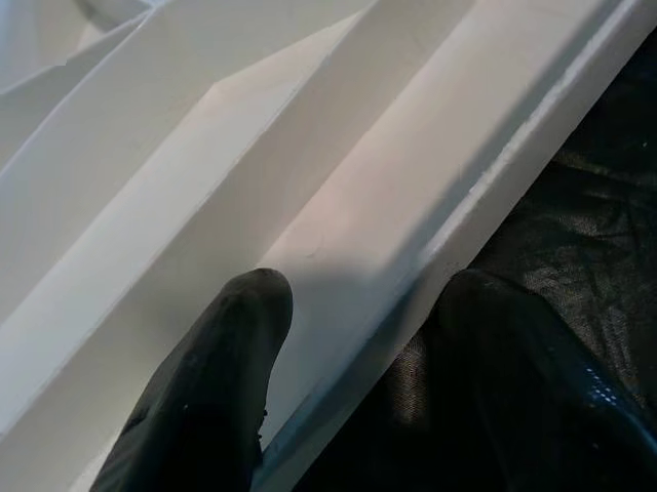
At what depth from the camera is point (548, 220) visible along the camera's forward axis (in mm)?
104

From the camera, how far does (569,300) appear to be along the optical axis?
97mm

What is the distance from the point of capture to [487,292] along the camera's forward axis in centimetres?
8.2

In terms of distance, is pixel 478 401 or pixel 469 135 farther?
pixel 469 135

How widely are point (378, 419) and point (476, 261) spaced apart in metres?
0.04

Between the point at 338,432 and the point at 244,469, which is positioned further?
the point at 338,432

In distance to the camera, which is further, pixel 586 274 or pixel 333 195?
pixel 333 195

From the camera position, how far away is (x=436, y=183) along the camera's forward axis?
121mm

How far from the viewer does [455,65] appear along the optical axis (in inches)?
5.36

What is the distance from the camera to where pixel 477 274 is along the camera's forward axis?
0.09 metres

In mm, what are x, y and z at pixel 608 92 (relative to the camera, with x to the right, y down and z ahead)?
(73, -40, 107)

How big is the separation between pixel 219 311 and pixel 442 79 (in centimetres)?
10.6

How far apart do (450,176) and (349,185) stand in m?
0.03

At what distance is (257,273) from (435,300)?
45mm

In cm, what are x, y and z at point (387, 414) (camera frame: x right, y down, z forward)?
(1.3, 3.9, 9.6)

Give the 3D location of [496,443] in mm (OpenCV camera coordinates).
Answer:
(31, 36, 76)

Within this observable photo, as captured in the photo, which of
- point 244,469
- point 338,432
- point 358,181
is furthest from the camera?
point 358,181

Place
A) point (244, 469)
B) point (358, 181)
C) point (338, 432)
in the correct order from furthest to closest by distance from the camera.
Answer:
point (358, 181)
point (338, 432)
point (244, 469)

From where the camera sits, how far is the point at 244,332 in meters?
0.07

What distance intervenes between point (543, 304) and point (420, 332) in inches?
1.27

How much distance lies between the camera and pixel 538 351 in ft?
0.21

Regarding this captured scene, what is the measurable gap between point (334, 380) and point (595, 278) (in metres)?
0.07

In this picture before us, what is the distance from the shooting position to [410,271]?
0.322 feet
